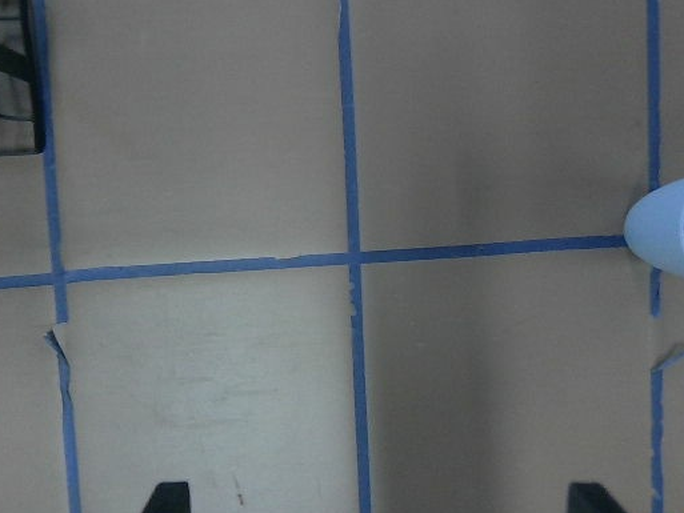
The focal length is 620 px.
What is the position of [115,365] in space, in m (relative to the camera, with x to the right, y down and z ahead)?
(-0.184, 0.089, 0.496)

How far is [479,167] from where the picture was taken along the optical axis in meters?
0.494

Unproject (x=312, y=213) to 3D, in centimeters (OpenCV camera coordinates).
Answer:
(-2.3, -3.4, 49.3)

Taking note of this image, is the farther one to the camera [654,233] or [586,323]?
[586,323]

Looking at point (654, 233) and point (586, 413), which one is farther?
point (586, 413)

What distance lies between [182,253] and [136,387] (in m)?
0.116

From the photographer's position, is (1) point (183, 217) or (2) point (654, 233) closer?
(2) point (654, 233)

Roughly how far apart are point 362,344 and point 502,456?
0.481ft

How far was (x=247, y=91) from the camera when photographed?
0.489m

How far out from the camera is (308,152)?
492 millimetres

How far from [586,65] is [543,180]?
94 millimetres

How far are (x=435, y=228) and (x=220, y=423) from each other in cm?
23.5

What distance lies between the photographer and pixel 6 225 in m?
0.491

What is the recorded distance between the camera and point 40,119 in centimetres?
48.5

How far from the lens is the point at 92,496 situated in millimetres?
500

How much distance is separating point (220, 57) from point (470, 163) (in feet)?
0.698

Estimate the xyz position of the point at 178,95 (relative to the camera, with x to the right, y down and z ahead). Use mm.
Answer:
(-129, -127, 489)

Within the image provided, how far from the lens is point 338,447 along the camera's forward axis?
501 millimetres

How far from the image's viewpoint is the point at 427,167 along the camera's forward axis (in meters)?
0.493

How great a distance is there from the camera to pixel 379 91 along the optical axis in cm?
49.0

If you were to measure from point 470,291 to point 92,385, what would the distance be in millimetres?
315
